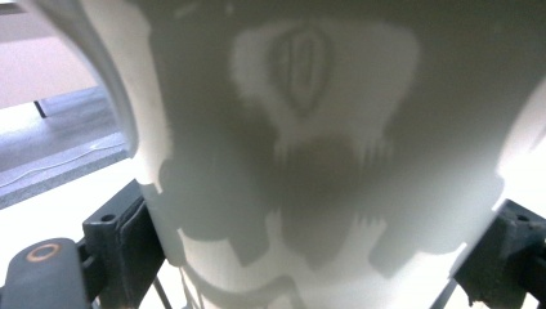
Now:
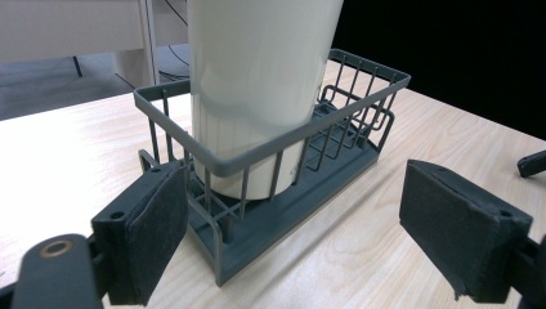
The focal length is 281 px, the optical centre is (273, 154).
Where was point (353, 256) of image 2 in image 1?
out of view
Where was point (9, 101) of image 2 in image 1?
[54, 130]
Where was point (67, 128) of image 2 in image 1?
[59, 219]
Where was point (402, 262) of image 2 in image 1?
out of view
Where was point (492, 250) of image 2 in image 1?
on the gripper
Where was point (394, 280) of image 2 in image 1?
out of view
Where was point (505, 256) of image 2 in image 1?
on the gripper
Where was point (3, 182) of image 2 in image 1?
out of view
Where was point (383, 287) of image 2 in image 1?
out of view
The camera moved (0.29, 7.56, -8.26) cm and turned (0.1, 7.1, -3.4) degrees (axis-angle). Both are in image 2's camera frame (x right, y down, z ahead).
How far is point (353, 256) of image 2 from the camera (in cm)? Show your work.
Same point in image 1: out of view, so can't triangulate
Estimated depth ~ 21.8 cm
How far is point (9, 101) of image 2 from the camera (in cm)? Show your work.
Same point in image 1: (54, 130)
Lens distortion: small
Corrected for the turn = (54, 130) rotated by (-0.1, -7.1, 3.4) degrees = (-6, 112)
Disparity in x = -6 - 9 = -15 px
Pixels from centre = -6 - 273 = -279 px
Depth = (focal length * move right - pixels from centre * move ahead) / disparity = (281 * 0.29 - (-279) * (-8.26)) / (-15) = (81.49 - 2304.54) / (-15) = -2223.05 / (-15) = 148.2 cm
